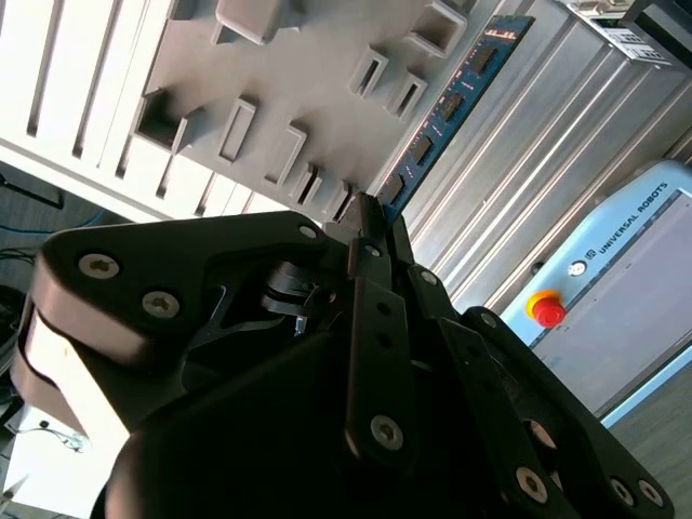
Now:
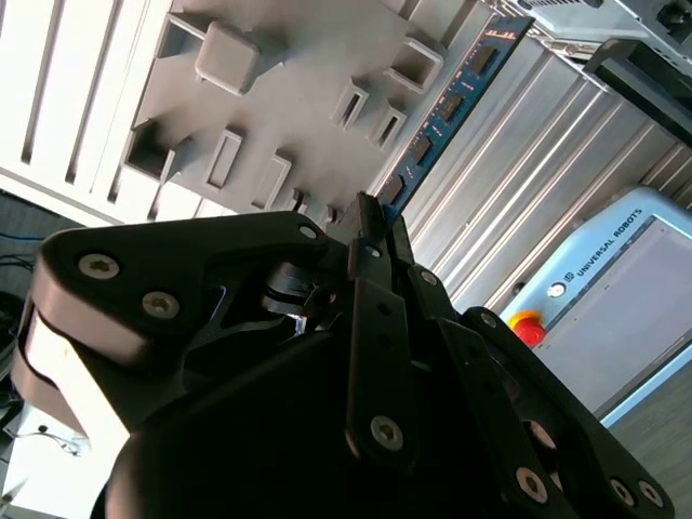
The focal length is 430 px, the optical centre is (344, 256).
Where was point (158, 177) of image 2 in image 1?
[169, 147]
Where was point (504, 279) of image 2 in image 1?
[521, 259]
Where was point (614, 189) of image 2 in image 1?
[638, 164]
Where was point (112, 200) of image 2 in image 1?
[121, 175]
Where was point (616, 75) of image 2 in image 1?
[659, 24]
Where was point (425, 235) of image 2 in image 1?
[441, 213]
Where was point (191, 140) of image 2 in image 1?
[203, 110]
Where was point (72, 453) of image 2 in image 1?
[74, 449]
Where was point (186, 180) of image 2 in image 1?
[197, 153]
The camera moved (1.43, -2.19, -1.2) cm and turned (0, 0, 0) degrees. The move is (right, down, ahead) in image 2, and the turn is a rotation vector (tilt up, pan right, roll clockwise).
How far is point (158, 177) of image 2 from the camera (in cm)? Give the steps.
Match in image 1: (169, 147)
Lens distortion: small
Corrected for the turn = (169, 147) rotated by (0, 0, 0) degrees = (169, 147)
Parallax in y = 147 - 177 = -30 px
Pixels from centre = 147 - 256 = -109 px
Depth = (focal length · move down - pixels from centre · move ahead) / parallax = (430 · (-2.19) - (-109) · (-1.2)) / (-30) = (-941.7 - 130.8) / (-30) = -1072.5 / (-30) = 35.8 cm
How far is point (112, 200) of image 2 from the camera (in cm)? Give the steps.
Match in image 1: (121, 175)
Lens distortion: small
Corrected for the turn = (121, 175) rotated by (0, 0, 0) degrees = (121, 175)
Parallax in y = 175 - 200 = -25 px
Pixels from centre = 175 - 256 = -81 px
Depth = (focal length · move down - pixels from centre · move ahead) / parallax = (430 · (-2.19) - (-81) · (-1.2)) / (-25) = (-941.7 - 97.2) / (-25) = -1038.9 / (-25) = 41.6 cm
